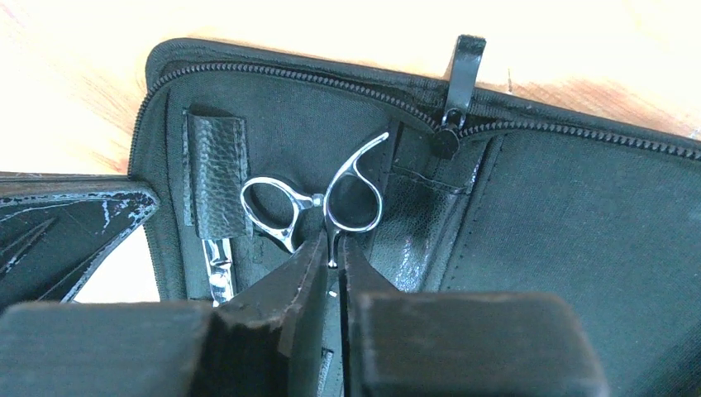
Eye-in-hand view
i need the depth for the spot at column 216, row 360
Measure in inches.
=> Around 1.6in.
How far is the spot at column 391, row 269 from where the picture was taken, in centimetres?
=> That's 14.8cm.
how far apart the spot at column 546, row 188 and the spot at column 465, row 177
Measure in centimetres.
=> Somewhere around 2.8cm.
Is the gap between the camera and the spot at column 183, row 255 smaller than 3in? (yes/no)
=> no
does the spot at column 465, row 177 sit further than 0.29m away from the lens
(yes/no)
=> no
